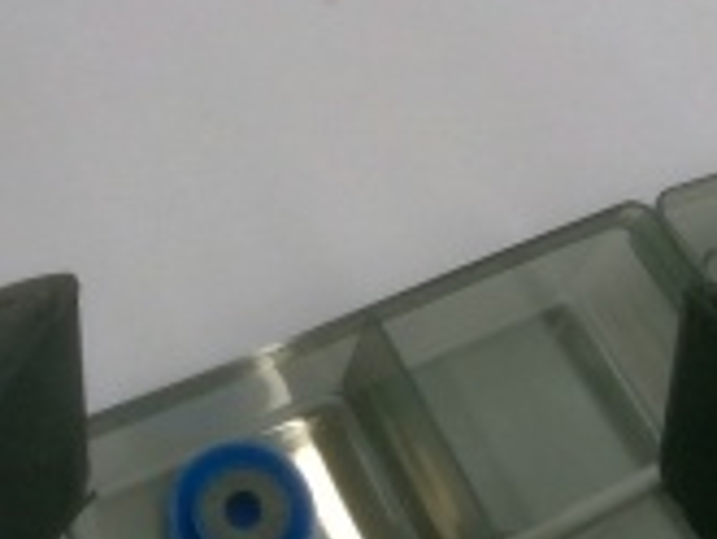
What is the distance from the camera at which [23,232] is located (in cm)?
21.9

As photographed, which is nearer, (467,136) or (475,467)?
(475,467)

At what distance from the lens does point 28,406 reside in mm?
80

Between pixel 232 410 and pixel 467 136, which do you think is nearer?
pixel 232 410

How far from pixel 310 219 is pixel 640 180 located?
0.090 metres

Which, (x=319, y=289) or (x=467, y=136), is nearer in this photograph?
(x=319, y=289)

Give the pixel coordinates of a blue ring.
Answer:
[241,519]

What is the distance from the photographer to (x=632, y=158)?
25.9 centimetres

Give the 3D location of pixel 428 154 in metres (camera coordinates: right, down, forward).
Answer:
(0.018, -0.030, 0.249)

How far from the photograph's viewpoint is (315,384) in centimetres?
19.4

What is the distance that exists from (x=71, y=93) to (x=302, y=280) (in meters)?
0.079

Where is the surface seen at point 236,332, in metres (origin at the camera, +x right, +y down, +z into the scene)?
(-0.028, 0.014, 0.216)

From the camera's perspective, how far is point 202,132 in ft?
0.790

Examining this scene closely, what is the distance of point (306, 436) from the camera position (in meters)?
0.203

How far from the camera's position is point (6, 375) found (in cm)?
7.5

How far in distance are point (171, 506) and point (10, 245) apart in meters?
0.075

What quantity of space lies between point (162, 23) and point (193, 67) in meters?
0.017

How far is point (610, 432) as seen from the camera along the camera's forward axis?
0.218 meters
